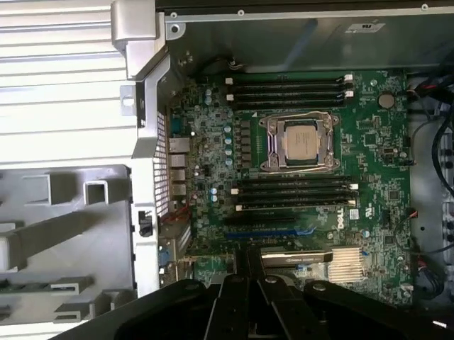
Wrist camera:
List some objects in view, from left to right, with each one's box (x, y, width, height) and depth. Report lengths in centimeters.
green motherboard: [167, 71, 245, 234], 35.2 cm
black cable: [190, 55, 54, 21], 32.1 cm
black RAM module slot: [223, 214, 74, 12], 35.8 cm
black RAM module slot: [228, 84, 123, 12], 34.9 cm
black RAM module slot: [229, 77, 116, 14], 35.2 cm
black RAM module slot: [231, 98, 114, 12], 35.4 cm
black RAM module slot: [233, 188, 123, 14], 35.2 cm
black RAM module slot: [233, 92, 112, 13], 35.4 cm
black RAM module slot: [234, 89, 110, 13], 35.6 cm
black RAM module slot: [236, 200, 118, 11], 34.4 cm
black RAM module slot: [236, 194, 119, 11], 35.6 cm
black RAM module slot: [237, 175, 115, 11], 35.6 cm
black RAM module slot: [238, 183, 110, 11], 35.3 cm
silver CPU processor: [259, 111, 81, 62], 35.1 cm
silver heatsink: [328, 246, 37, 37], 35.4 cm
black cable: [419, 267, 26, 33], 35.8 cm
black cable: [431, 105, 23, 93], 35.1 cm

